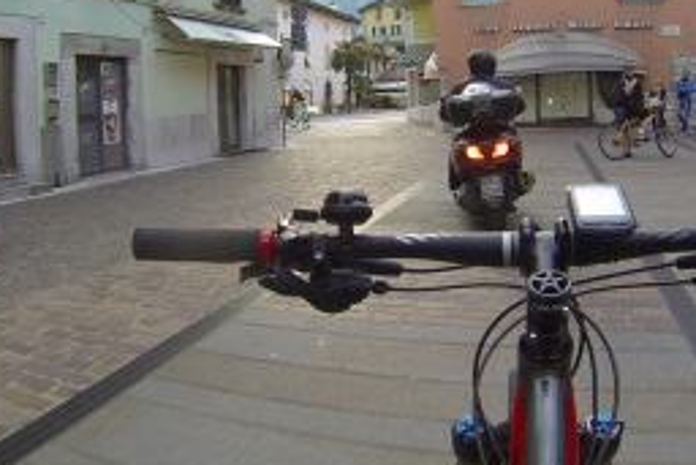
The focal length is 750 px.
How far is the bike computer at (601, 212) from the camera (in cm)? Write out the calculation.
Edges: (568, 210), (632, 210)
Real span ≈ 11.1 cm
Span in the image = 632 - 568 = 64 px
Distance from the camera = focal length × real span / span in the image = 750 × 11.1 / 64 = 130.1 cm
